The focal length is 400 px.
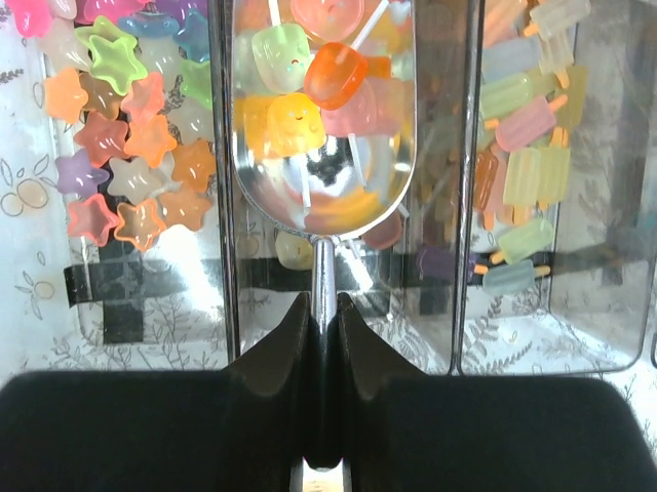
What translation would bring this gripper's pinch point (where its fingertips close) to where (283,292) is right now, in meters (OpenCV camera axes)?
(-0.020, 0.001, 0.046)

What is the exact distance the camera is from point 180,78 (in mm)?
162

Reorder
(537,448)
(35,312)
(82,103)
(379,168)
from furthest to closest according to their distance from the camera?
(35,312) > (82,103) > (379,168) > (537,448)

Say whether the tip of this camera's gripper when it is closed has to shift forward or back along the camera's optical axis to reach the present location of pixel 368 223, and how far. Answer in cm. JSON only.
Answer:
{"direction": "back", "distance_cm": 1.8}

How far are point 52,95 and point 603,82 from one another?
250 millimetres

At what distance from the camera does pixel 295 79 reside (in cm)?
13.6

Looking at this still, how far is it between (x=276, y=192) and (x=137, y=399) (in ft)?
0.344

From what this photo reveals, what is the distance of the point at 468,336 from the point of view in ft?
0.699

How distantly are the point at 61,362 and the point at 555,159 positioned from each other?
0.252 m

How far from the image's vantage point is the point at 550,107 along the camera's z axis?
184 mm

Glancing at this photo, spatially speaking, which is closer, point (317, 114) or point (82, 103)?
point (317, 114)

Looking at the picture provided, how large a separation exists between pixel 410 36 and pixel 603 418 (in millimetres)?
133

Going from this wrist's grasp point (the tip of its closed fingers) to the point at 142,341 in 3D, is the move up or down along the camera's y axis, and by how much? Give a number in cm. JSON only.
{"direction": "down", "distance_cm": 2.4}

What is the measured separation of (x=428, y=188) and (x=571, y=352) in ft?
0.421

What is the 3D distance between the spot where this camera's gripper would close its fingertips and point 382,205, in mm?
42

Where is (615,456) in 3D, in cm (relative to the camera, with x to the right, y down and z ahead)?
(2.1, 1.5, 3.0)

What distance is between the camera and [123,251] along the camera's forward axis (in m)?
0.180

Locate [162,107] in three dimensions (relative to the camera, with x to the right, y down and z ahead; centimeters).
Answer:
(-6.8, -5.9, 16.3)

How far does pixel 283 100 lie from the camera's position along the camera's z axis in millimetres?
136

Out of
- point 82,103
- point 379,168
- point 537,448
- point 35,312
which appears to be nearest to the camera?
point 537,448

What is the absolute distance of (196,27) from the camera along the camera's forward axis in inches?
6.29

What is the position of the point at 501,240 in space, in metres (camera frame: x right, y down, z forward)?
(0.086, -0.005, 0.201)

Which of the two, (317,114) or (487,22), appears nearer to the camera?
(317,114)

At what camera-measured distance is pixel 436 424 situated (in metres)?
0.031

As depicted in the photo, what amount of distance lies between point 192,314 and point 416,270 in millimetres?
110

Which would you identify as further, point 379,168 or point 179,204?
point 179,204

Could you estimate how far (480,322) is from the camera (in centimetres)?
21.2
